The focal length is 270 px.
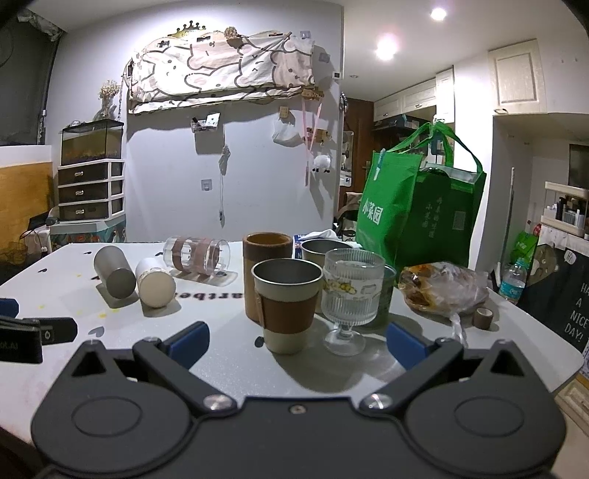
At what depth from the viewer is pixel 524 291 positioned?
1.22 metres

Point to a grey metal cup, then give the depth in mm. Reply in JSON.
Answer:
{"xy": [114, 272], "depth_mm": 396}

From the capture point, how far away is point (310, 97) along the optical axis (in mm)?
1201

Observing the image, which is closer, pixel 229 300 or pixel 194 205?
pixel 229 300

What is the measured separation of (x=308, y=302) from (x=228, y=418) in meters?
0.26

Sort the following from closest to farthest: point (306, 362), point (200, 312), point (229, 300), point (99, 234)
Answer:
1. point (306, 362)
2. point (200, 312)
3. point (229, 300)
4. point (99, 234)

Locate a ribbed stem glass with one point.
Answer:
[350,294]

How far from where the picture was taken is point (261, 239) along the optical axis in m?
0.41

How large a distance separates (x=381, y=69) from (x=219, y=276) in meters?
2.47

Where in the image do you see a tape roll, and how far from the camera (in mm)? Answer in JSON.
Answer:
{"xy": [483, 318], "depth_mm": 371}

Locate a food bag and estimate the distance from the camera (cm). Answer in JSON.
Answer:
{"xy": [441, 287], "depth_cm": 41.5}

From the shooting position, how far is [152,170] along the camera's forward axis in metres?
1.22

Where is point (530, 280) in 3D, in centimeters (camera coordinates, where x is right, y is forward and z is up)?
(142.2, 124.0, -15.5)

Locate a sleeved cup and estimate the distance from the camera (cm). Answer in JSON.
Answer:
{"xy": [285, 304], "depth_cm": 29.7}

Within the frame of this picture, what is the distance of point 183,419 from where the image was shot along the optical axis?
0.05 m

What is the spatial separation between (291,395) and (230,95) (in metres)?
1.31

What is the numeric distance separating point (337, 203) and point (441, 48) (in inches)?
58.18

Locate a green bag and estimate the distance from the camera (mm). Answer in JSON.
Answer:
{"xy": [412, 206], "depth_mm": 484}

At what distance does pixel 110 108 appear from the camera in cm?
102.0

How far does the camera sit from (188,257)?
0.51 metres

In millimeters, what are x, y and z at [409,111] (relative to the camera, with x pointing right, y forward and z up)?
(1164, 2465, 1536)

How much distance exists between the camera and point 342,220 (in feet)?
4.80

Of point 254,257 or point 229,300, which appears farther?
point 229,300
